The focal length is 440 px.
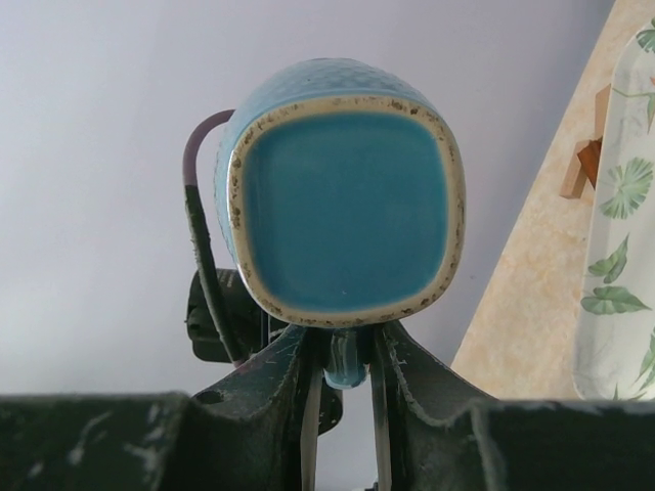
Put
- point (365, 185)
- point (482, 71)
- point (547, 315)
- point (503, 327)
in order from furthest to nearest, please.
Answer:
1. point (482, 71)
2. point (503, 327)
3. point (547, 315)
4. point (365, 185)

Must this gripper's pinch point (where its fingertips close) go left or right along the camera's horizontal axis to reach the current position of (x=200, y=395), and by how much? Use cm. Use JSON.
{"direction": "left", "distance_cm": 2.9}

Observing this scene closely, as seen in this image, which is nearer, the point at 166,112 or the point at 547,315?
the point at 547,315

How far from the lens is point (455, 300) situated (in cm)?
75.6

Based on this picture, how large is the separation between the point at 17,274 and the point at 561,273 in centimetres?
76.5

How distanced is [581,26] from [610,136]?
266mm

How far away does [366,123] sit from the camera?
0.286 ft

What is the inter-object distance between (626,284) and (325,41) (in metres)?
0.499

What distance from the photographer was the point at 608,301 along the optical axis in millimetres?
435

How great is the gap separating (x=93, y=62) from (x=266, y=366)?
0.672 m

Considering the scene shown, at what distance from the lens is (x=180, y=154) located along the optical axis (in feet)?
2.176

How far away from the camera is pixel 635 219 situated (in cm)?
43.3

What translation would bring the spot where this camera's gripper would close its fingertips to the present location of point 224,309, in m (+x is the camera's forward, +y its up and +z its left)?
(0.162, -0.023, 0.078)

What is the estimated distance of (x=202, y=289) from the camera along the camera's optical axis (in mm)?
323

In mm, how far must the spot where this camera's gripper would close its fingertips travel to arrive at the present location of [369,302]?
53

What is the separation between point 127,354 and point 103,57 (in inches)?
17.49

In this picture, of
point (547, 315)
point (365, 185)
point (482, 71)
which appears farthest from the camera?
point (482, 71)

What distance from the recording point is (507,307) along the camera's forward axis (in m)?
0.618

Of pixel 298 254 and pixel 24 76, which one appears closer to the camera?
pixel 298 254

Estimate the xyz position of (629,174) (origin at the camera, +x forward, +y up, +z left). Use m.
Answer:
(0.458, 0.078, -0.332)

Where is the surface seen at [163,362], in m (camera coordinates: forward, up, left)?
(0.739, -0.191, 0.266)

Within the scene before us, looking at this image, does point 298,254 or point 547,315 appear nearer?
point 298,254

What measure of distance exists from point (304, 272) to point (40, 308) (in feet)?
2.457

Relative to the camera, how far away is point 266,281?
97 mm

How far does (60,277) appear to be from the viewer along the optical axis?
0.693m

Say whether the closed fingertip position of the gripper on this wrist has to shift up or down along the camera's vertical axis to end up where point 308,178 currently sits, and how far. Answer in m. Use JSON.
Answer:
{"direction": "up", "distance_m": 0.035}

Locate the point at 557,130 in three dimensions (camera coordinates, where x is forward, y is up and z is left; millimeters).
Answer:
(632, 171, -342)
